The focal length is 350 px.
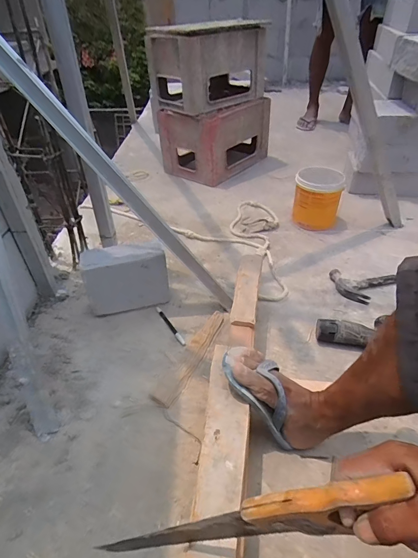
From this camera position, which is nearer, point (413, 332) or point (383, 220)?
point (413, 332)

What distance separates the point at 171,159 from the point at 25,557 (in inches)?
58.55

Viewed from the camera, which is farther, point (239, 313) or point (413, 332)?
point (239, 313)

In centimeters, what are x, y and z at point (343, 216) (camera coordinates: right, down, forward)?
(49.4, -22.8, 127.2)

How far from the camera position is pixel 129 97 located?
82.36 inches

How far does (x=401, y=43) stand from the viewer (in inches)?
48.20

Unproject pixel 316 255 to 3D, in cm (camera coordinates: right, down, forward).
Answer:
(33.7, -7.3, 108.8)

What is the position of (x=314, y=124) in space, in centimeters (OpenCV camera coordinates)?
(66.5, -97.2, 219.0)

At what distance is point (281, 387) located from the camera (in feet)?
1.783

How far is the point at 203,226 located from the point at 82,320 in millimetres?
555

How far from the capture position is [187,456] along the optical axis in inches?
24.43

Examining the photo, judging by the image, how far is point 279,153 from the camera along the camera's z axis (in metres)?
1.972

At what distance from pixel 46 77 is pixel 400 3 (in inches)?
72.65

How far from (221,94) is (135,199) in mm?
1237

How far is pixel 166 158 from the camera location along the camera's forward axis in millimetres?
1649

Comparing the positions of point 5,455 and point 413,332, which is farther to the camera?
point 5,455

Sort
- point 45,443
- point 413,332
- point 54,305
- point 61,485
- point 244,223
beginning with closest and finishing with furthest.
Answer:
point 413,332 → point 61,485 → point 45,443 → point 54,305 → point 244,223

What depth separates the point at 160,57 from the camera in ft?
4.555

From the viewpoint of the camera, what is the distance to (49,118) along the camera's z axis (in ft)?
2.100

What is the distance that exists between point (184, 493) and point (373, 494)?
399 millimetres

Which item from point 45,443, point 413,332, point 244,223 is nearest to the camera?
point 413,332

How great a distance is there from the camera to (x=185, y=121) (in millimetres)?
1450

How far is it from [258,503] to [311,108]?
7.950 feet
